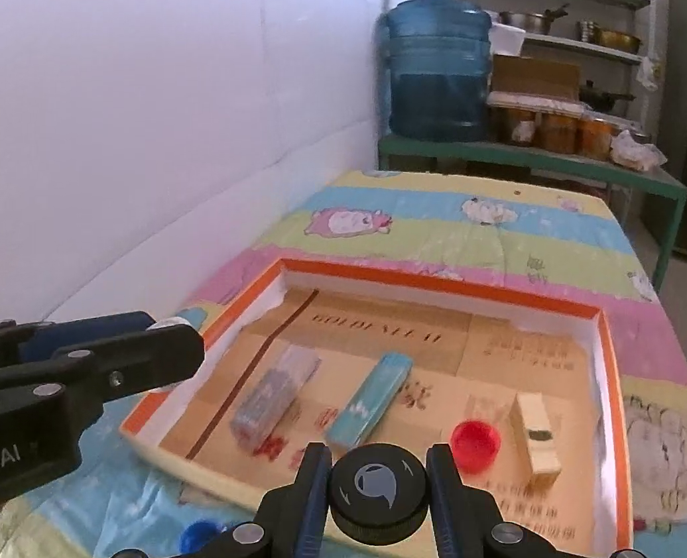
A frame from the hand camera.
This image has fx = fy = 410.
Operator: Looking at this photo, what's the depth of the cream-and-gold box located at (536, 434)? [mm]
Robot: 206 mm
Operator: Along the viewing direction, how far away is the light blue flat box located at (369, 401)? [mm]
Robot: 248 mm
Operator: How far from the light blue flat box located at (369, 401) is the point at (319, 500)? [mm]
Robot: 160 mm
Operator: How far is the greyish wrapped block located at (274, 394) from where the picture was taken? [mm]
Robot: 251 mm
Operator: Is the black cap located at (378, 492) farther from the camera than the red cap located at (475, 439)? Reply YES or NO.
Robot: NO
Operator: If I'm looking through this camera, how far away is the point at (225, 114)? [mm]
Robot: 454 mm
